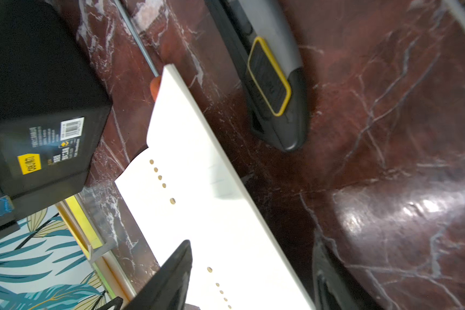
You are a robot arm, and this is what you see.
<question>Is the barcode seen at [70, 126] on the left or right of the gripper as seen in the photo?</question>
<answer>left</answer>
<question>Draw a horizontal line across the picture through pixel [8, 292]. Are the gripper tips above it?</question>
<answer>yes</answer>
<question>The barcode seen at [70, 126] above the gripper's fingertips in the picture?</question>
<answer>yes</answer>
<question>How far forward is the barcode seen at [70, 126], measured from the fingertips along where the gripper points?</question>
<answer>approx. 12.5cm</answer>
